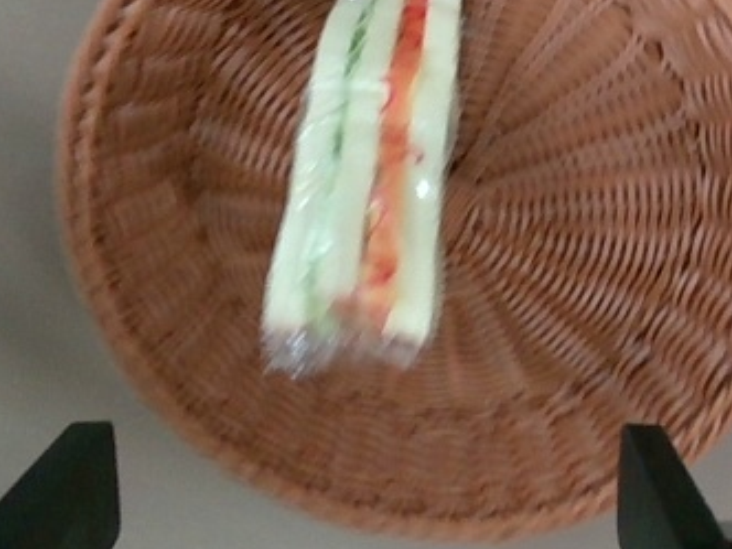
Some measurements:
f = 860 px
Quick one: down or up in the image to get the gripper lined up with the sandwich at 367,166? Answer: up
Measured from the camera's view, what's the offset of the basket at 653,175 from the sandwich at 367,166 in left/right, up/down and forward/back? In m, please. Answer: right 0.112 metres, then down 0.004 metres, then forward 0.077 metres
